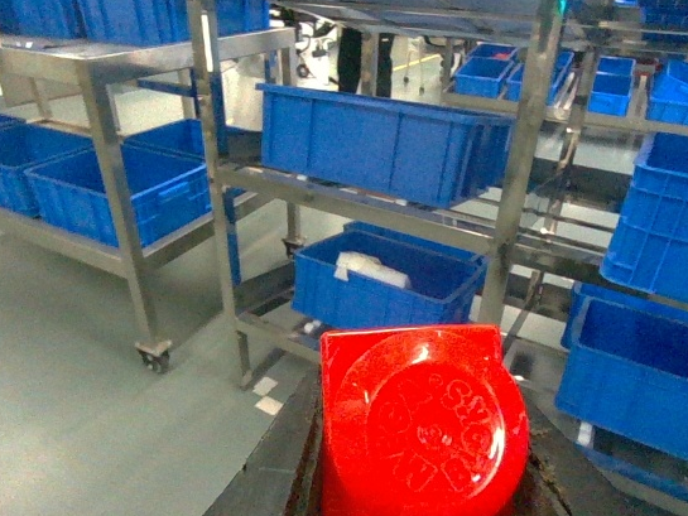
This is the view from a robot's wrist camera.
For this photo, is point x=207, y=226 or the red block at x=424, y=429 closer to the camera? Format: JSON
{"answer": "red block at x=424, y=429"}
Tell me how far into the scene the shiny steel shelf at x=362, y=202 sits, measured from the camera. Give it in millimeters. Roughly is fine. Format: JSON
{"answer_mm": 972}
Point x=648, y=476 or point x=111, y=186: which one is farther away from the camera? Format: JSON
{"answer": "point x=111, y=186"}
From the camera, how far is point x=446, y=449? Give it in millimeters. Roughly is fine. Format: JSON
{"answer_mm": 68}
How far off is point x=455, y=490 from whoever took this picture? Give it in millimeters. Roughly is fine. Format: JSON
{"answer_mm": 65}
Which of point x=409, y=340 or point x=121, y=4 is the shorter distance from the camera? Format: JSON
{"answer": "point x=409, y=340"}
